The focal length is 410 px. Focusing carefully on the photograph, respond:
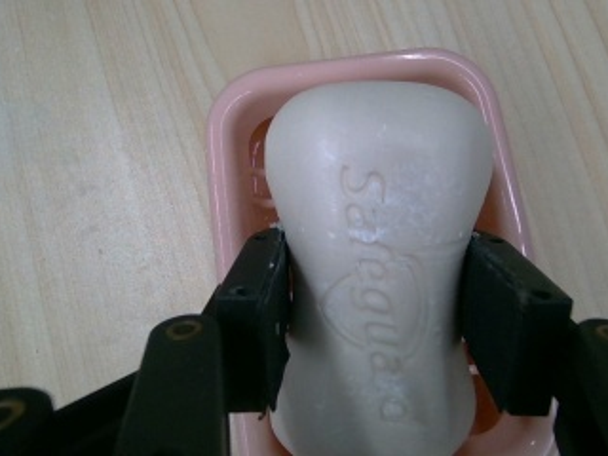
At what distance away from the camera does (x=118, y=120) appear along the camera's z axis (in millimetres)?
153

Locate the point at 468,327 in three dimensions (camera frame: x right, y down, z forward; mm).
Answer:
(34, 20, 82)

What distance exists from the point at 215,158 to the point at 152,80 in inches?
2.43

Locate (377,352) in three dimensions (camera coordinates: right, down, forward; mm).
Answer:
(14, 23, 77)

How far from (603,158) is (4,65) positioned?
0.731ft

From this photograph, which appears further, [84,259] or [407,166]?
[84,259]

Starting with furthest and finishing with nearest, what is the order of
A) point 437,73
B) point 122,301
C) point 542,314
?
1. point 122,301
2. point 437,73
3. point 542,314

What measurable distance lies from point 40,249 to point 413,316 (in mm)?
132

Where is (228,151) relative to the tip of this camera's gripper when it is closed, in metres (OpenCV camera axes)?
(-0.037, -0.028, 0.004)

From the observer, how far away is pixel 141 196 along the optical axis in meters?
0.149

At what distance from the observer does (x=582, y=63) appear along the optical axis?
14.8cm

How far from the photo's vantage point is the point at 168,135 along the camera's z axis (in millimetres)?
152

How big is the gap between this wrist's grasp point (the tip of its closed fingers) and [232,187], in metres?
0.040

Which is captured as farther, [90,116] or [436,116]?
[90,116]

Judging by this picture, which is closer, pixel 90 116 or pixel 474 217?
pixel 474 217

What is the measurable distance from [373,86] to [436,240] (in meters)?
0.034

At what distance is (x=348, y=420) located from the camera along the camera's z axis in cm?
7.7

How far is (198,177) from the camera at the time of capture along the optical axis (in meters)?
0.149

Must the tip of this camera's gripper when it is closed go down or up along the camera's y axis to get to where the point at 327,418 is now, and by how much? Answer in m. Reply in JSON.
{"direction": "down", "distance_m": 0.030}

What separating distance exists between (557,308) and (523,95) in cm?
11.3

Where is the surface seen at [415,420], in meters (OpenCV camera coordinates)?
(0.021, 0.036, 0.075)

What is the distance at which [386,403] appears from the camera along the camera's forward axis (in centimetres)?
7.6

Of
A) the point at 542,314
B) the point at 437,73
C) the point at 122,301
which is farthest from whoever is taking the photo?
the point at 122,301

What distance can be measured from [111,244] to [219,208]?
0.186 ft

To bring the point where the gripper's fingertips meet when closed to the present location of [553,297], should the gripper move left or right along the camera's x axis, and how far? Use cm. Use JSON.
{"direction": "right", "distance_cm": 2.4}

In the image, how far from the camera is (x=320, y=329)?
8.0 cm

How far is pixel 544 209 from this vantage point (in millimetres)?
143
